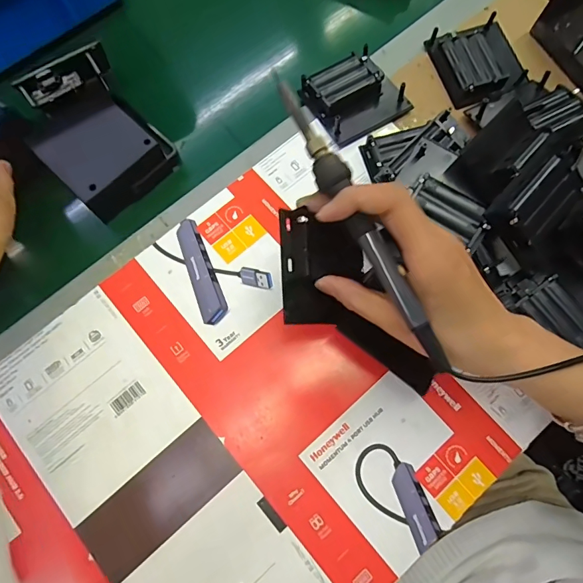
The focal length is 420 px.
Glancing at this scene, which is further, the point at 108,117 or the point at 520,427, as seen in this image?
the point at 108,117

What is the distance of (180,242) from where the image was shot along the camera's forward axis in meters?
0.357

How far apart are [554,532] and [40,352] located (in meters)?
0.451

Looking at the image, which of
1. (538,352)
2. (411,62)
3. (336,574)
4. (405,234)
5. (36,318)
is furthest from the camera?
(411,62)

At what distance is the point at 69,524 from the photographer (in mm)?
301

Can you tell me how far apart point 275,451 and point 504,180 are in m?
0.265

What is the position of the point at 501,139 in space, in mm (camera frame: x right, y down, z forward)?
(162, -117, 320)

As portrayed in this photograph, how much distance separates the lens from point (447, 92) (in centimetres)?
39.1

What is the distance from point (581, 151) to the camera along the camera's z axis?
0.356 m

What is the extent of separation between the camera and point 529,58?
398 mm

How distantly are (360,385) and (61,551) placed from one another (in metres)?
0.248

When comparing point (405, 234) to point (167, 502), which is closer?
point (405, 234)

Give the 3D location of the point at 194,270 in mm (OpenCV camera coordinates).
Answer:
(-82, -18, 351)

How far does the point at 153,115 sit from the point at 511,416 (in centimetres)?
52.9

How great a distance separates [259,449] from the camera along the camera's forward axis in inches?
12.42

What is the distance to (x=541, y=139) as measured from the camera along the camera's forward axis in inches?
12.51

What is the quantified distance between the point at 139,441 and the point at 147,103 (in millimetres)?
426

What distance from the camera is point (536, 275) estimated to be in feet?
1.112

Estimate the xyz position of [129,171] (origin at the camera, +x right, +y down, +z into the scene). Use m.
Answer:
(-0.139, -0.103, 0.357)

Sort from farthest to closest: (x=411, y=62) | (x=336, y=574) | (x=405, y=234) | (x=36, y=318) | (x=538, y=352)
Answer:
(x=411, y=62) → (x=36, y=318) → (x=336, y=574) → (x=538, y=352) → (x=405, y=234)

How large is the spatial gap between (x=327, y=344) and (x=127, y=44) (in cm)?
44.2

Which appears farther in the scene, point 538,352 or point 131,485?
point 131,485

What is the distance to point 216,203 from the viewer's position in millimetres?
368
